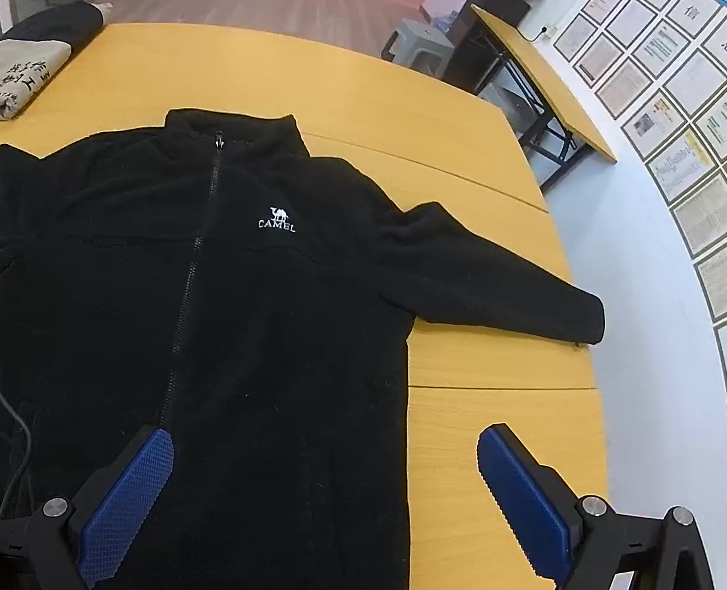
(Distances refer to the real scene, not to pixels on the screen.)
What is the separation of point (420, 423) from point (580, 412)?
309 millimetres

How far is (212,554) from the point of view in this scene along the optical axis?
273 millimetres

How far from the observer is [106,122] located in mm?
458

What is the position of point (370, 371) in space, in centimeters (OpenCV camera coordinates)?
(0.9, 8.5, 41.3)

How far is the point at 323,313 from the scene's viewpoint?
421 millimetres

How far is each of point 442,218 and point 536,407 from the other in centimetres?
30.9

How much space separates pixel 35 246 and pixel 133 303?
17.5 cm

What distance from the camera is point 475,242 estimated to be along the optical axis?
55.0 cm

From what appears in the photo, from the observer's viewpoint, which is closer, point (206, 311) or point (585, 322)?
point (206, 311)

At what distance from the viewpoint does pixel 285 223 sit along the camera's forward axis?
0.455 m

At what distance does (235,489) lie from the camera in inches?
12.26

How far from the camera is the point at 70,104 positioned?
45.4 centimetres

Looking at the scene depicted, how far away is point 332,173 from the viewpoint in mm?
506

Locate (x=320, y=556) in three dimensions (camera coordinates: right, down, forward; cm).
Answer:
(-3.8, 26.3, 30.7)

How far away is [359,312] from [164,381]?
232 millimetres

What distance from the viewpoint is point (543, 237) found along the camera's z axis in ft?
2.142

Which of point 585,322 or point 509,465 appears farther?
point 585,322

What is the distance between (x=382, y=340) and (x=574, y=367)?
14.14 inches

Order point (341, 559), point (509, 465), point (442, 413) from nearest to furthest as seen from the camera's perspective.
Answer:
point (509, 465), point (341, 559), point (442, 413)

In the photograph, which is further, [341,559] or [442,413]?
[442,413]

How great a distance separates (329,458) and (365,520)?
81 millimetres

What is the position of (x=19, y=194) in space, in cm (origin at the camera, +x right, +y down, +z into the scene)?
(-46.5, -15.5, 33.3)

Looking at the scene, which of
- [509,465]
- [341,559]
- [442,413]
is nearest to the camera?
[509,465]
